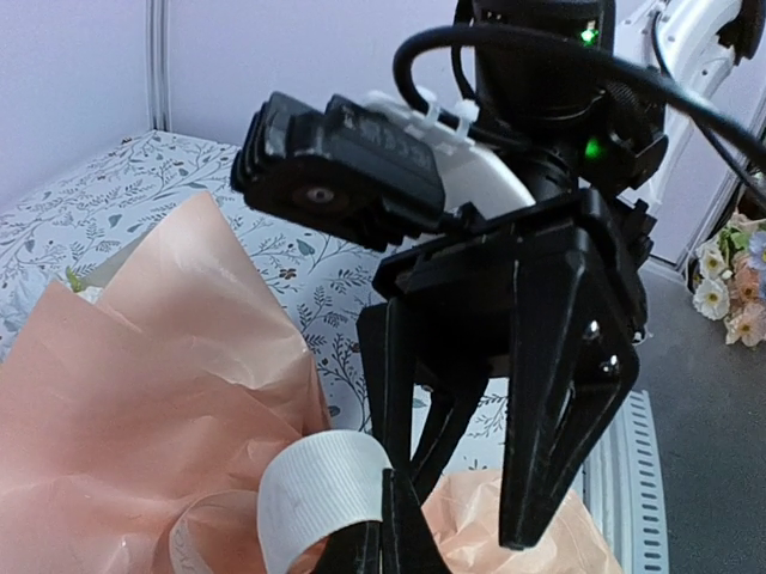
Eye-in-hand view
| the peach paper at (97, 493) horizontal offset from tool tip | left 15.4 cm |
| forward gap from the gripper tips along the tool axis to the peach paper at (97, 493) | 3.6 cm |
